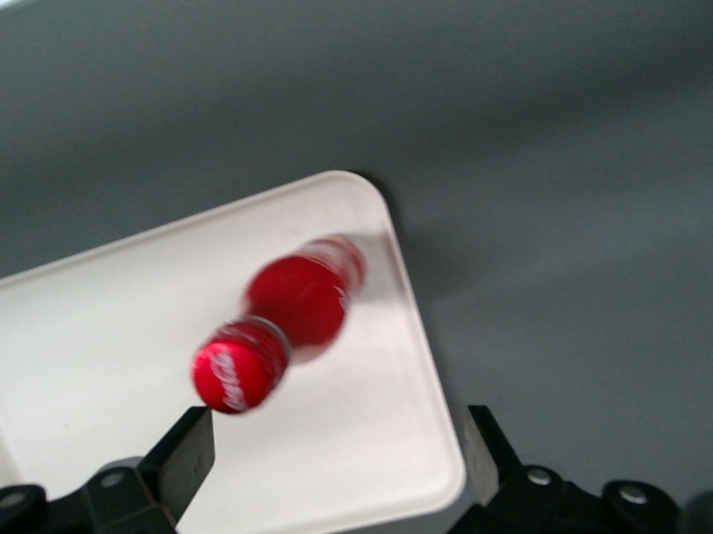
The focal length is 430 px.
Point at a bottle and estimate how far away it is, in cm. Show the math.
Pixel: (293, 306)
Opposite edges: (245, 289), (313, 357)
Span in the image = √((313 − 245)² + (357 − 289)²) = 96 px
Physical span ≈ 4.1 cm
Depth = focal length × physical span / span in the image = 430 × 4.1 / 96 = 18.4 cm
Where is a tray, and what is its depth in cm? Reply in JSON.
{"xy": [350, 447], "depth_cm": 33.0}
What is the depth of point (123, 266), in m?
0.32
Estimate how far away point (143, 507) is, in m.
0.08
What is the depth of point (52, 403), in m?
0.34
